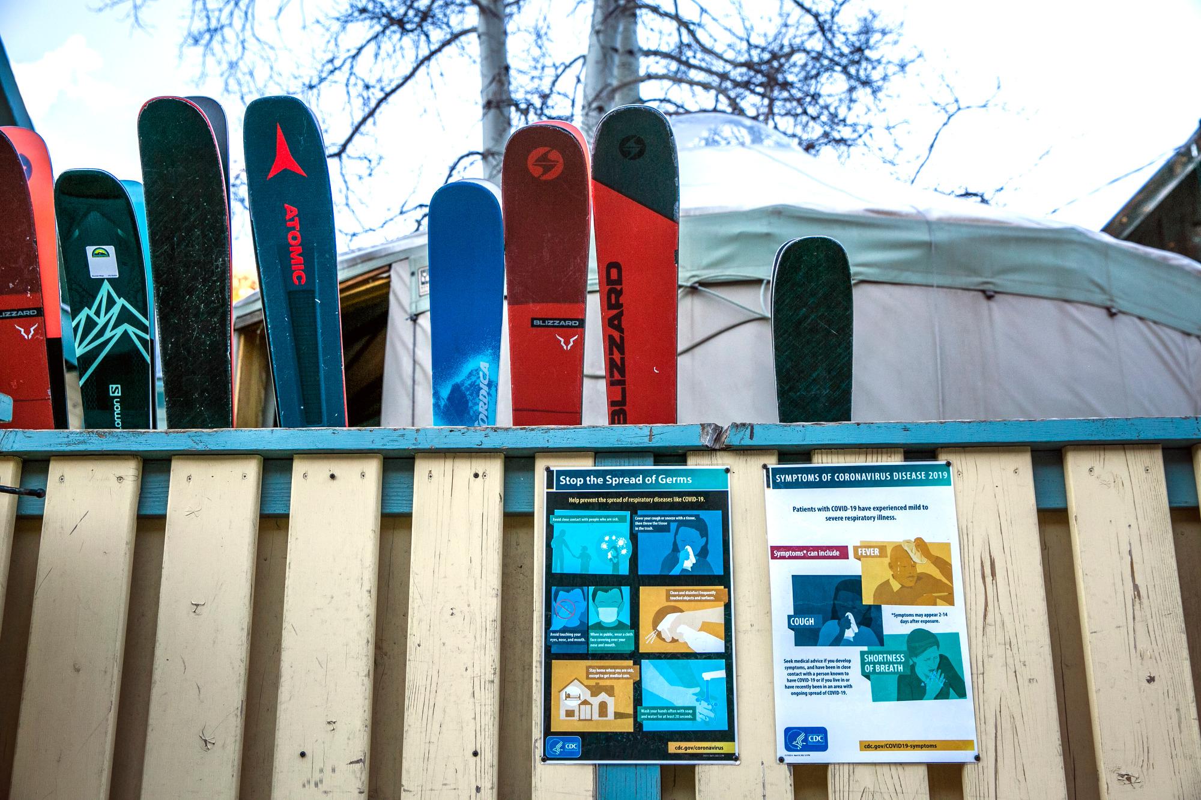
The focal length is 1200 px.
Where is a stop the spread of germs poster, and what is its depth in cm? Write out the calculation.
Position in the image: (638, 617)
Edges: (635, 468), (638, 761)
Size in pixels = sqrt((638 - 635)**2 + (761 - 468)**2) = 293 px
True size ~ 37.8 cm
Distance = focal length * true size / size in pixels = 1200 * 37.8 / 293 = 154.8 cm
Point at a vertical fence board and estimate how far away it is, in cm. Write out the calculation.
Position in the image: (329, 626)
Edges: (317, 794), (338, 455)
Size in pixels = sqrt((338 - 317)**2 + (794 - 455)**2) = 340 px
True size ~ 44.3 cm
Distance = focal length * true size / size in pixels = 1200 * 44.3 / 340 = 156.4 cm
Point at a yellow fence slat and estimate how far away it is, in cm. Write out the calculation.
Position in the image: (1005, 627)
Edges: (991, 449), (1022, 795)
Size in pixels = sqrt((1022 - 991)**2 + (795 - 449)**2) = 347 px
True size ~ 44.1 cm
Distance = focal length * true size / size in pixels = 1200 * 44.1 / 347 = 152.5 cm
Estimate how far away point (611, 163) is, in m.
2.177
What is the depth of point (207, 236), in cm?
209.3
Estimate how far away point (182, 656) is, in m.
1.575
